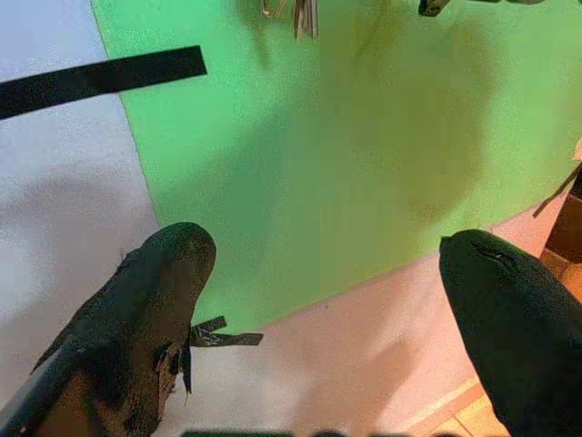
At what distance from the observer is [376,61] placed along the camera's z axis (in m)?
0.285

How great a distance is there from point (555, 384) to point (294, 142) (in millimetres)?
243

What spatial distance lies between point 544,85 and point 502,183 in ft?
0.388

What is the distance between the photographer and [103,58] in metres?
0.203

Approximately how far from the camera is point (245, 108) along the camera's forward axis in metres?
0.254

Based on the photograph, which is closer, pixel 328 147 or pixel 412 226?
pixel 328 147

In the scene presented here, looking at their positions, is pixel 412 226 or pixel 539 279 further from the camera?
pixel 412 226

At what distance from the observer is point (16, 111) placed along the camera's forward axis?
19.6 cm

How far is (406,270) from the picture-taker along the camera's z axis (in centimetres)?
45.1

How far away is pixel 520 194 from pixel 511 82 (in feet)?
0.596

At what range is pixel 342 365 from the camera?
1.591 ft

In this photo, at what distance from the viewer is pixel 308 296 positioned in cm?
38.3

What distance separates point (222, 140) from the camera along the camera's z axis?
25.7cm

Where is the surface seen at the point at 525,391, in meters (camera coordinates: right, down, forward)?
(0.041, 0.031, 0.066)

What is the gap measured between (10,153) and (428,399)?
75.0cm

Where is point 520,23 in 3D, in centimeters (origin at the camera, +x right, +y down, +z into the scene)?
(21.0, -18.2, 34.4)

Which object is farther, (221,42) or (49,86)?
(221,42)

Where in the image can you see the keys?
[306, 14]
